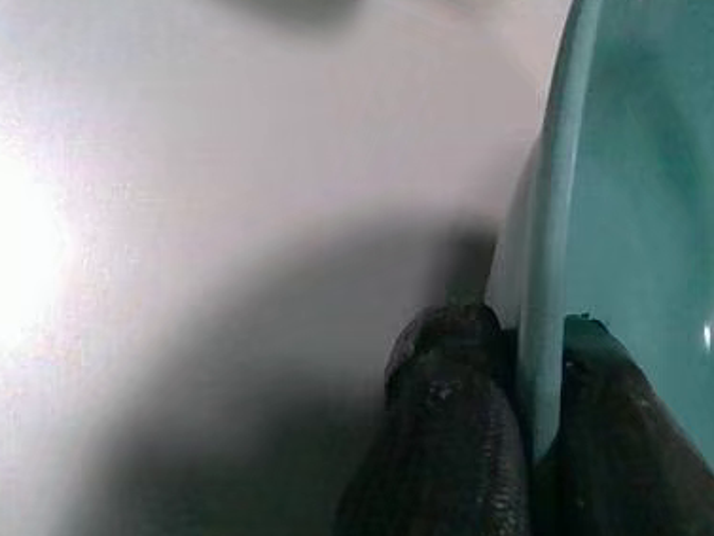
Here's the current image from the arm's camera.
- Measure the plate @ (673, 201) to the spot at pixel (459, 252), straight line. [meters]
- 0.063m
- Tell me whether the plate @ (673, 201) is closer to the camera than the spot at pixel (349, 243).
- no
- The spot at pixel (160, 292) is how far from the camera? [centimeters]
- 14.2cm
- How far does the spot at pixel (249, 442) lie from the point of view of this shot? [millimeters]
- 143mm
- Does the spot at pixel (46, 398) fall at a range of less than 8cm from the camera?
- no
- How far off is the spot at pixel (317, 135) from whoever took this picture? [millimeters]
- 186mm
